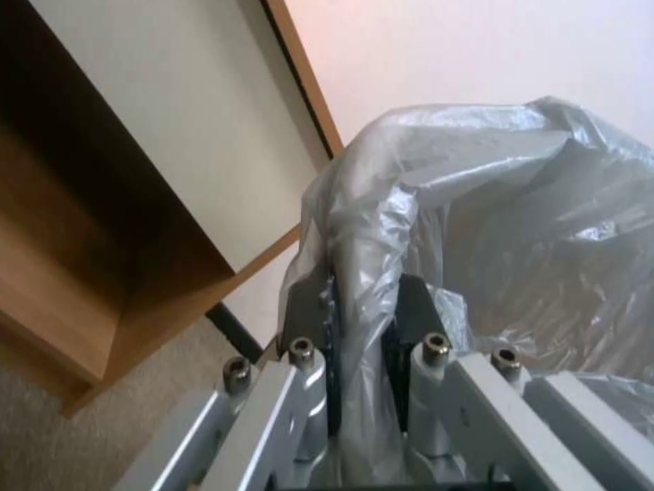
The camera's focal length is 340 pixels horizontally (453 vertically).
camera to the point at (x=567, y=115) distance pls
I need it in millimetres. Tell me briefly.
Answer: About 154 mm from the camera.
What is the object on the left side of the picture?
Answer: It is a piece of wooden furniture with an open compartment and a pale panel.
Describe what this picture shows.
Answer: A gripper with metal arms and black fingers is pinching the edge of a translucent plastic bag, with wooden furniture and a speckled brown floor to the left.
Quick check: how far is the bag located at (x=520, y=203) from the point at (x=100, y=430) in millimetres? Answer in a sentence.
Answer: My estimate is 551 mm.
